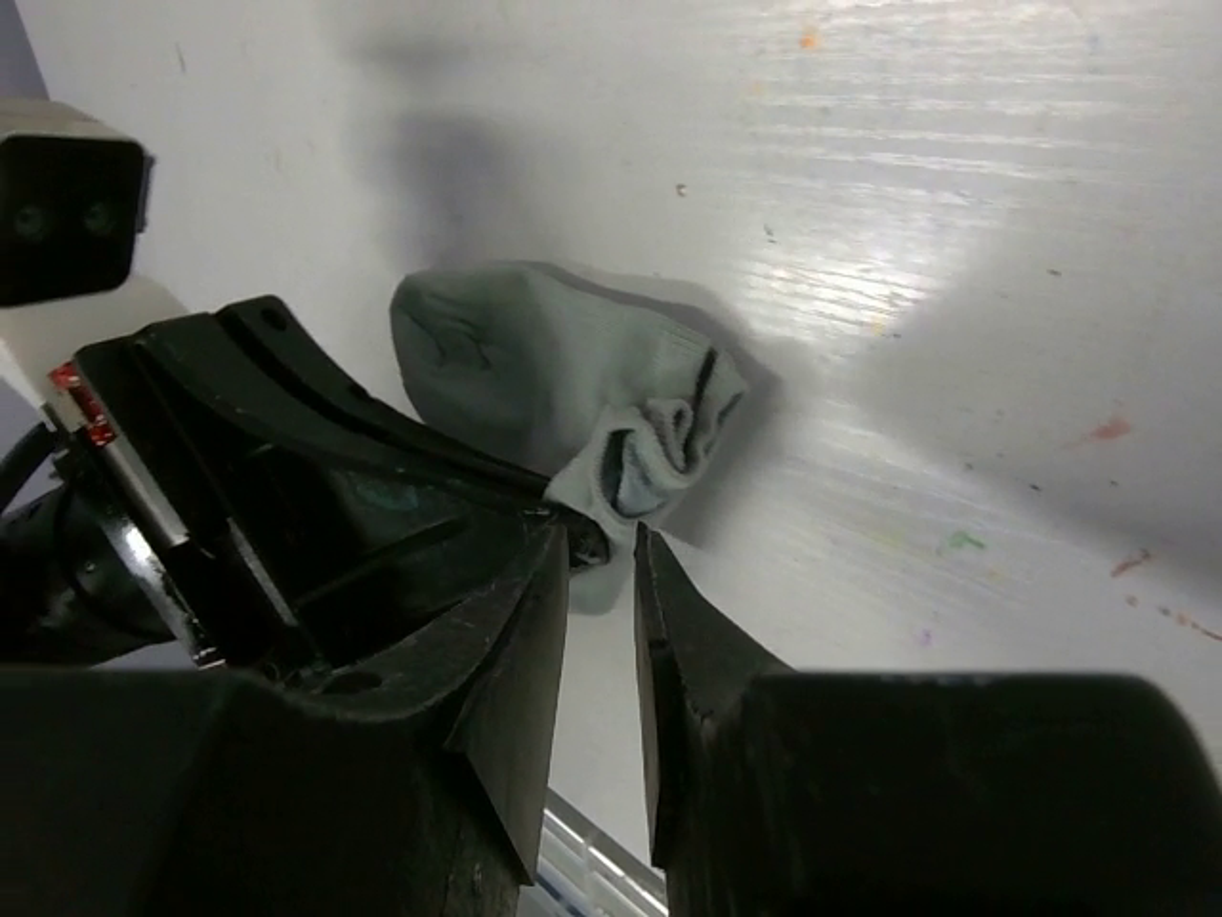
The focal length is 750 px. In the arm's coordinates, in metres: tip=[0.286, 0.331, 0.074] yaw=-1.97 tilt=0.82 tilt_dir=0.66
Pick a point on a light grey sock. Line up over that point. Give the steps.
Light grey sock: pixel (562, 381)
Going straight down, the gripper lands at: (774, 441)
Error right in the picture: about -0.066 m
Error up in the picture: about -0.001 m
Picture right, in the arm's axes = (cos(yaw), sin(yaw)) = (cos(-1.97), sin(-1.97)) = (-0.389, -0.921)
Picture up, in the arm's axes = (-sin(yaw), cos(yaw)) = (0.921, -0.389)
Move = error right * picture right + error up * picture up = -0.066 * (-0.389, -0.921) + (-0.001) * (0.921, -0.389) = (0.025, 0.061) m
New position = tip + move = (0.286, 0.331) + (0.025, 0.061) = (0.311, 0.392) m
Length of the move = sqrt(0.025^2 + 0.061^2) = 0.066 m
Lined up before the move (within 0.02 m)? 0.066 >= 0.02, so no
